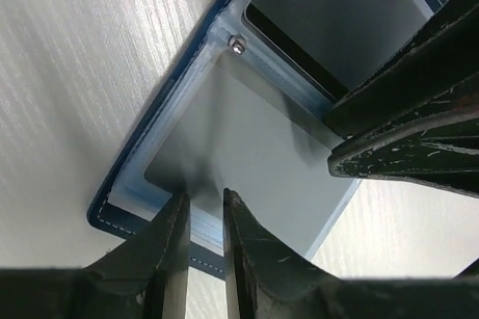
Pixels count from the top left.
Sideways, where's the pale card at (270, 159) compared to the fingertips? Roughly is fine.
Right: 26 mm.
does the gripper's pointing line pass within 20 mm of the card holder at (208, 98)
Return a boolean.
False
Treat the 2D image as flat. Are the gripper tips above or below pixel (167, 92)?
Below.
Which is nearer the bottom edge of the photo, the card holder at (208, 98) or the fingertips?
The fingertips.
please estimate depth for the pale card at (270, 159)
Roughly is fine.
160 mm.
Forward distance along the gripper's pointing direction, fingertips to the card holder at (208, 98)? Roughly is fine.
22 mm.
